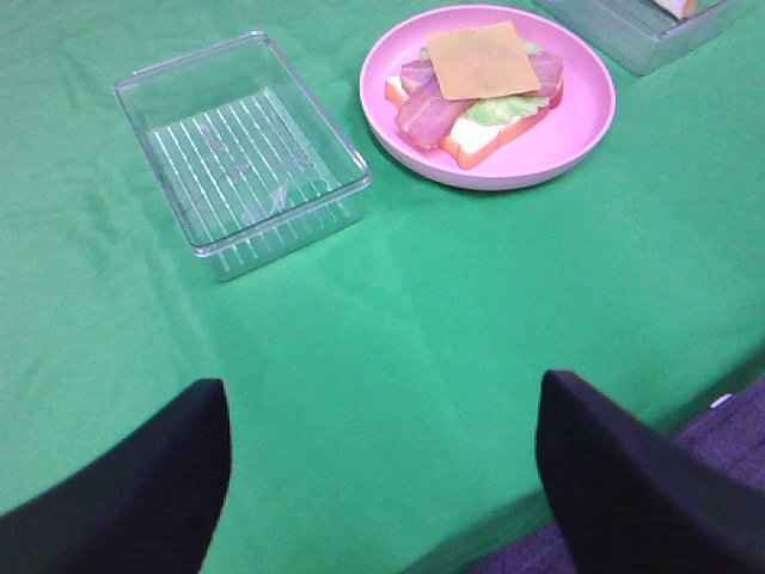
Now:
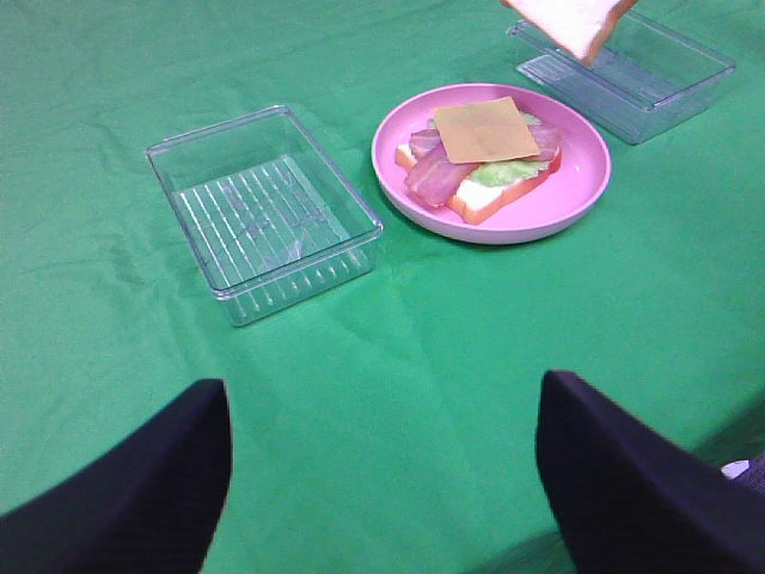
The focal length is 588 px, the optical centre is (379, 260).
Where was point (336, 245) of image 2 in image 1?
[323, 195]
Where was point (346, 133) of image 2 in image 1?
[331, 62]
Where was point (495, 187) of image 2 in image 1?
[492, 126]
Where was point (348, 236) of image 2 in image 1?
[335, 182]
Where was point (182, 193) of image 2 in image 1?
[156, 132]
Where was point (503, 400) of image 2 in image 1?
[496, 357]
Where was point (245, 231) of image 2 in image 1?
[225, 175]
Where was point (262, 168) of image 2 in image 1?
[241, 102]
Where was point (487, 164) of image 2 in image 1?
[483, 100]
